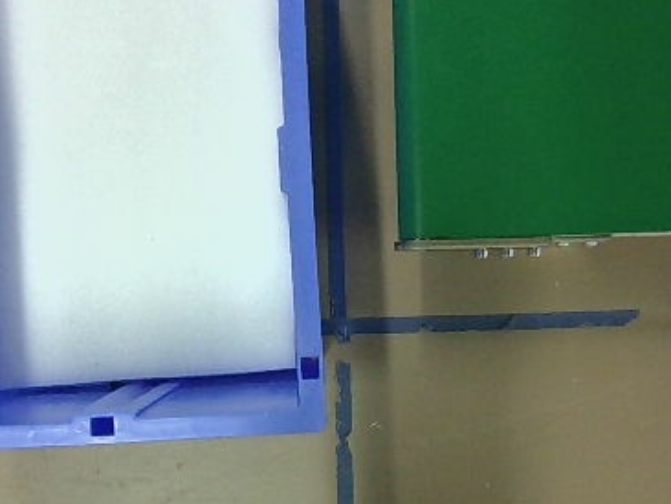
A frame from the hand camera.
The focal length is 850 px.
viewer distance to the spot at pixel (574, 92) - 45.9 cm
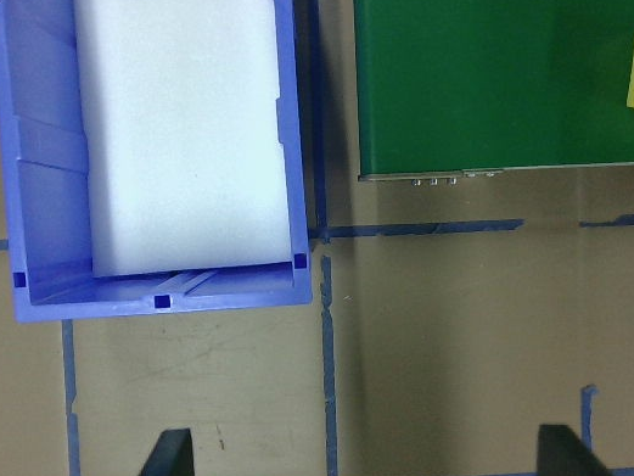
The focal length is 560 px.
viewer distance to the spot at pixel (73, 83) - 47.0 cm
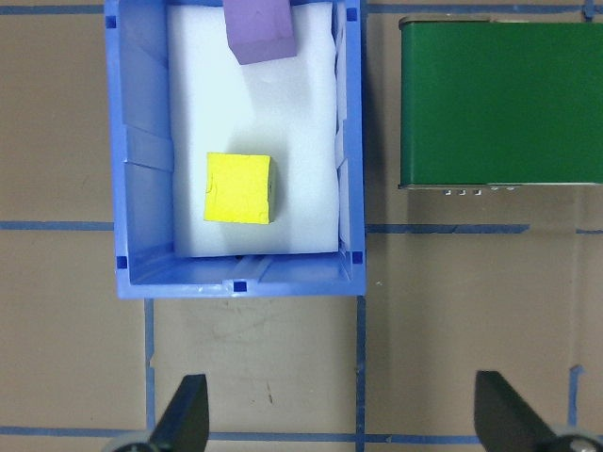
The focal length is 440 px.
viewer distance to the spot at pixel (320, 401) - 50.2 cm
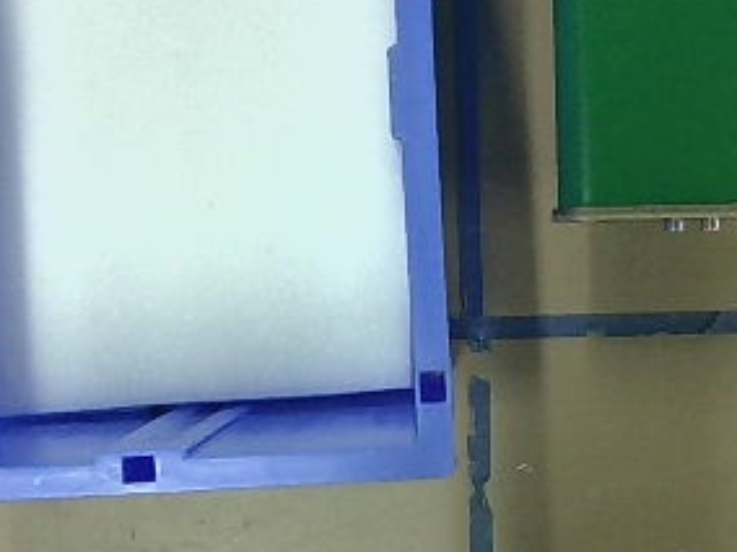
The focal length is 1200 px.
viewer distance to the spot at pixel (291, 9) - 49.3 cm
